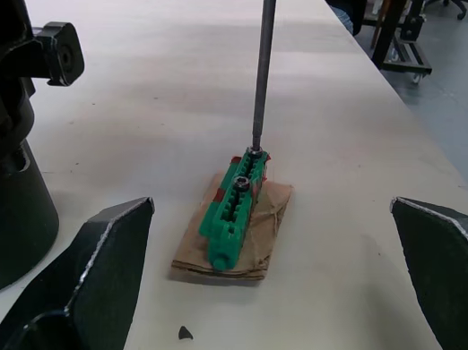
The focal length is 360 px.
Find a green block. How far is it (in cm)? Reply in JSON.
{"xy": [226, 218], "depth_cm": 11.0}
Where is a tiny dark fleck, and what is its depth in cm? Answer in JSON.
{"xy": [183, 335], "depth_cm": 9.5}
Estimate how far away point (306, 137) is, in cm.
17.2
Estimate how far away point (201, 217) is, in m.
0.12
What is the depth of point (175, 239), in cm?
12.0
